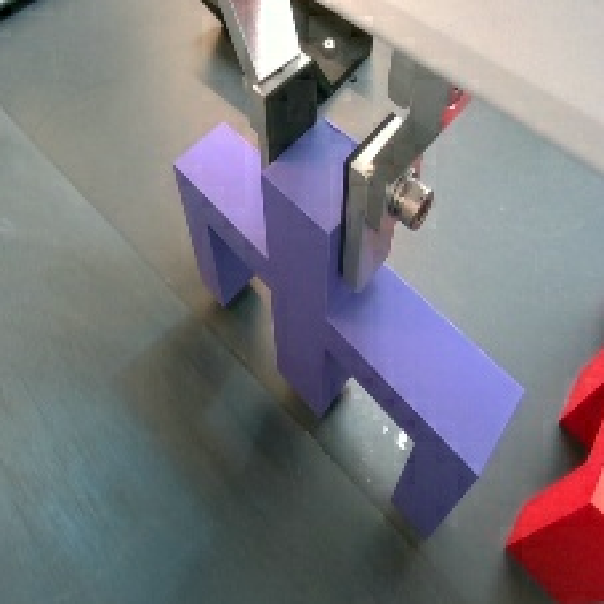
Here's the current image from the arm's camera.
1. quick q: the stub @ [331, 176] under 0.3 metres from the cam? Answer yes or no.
Yes.
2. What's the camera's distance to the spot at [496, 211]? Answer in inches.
Estimated at 11 inches.
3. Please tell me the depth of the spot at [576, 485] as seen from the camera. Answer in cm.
I'd say 16 centimetres.
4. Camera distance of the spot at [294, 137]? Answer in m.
Roughly 0.15 metres.
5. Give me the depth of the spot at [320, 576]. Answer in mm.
Roughly 189 millimetres from the viewpoint.
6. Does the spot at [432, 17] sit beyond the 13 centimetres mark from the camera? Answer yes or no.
No.
